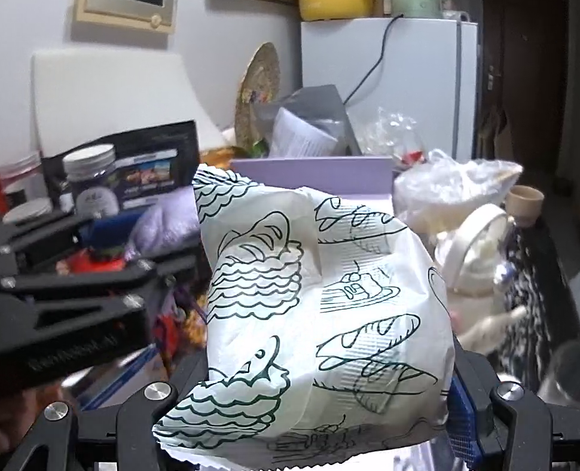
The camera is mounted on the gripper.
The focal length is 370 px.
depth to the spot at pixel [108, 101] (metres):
0.529
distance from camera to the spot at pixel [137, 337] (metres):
0.116
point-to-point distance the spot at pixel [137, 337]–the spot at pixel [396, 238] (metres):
0.091
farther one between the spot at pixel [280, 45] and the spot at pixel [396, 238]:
spot at pixel [280, 45]
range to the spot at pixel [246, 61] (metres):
0.888
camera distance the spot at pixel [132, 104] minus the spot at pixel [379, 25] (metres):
-0.284
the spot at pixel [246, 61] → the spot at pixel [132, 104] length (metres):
0.422
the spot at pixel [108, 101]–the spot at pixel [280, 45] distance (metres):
0.670
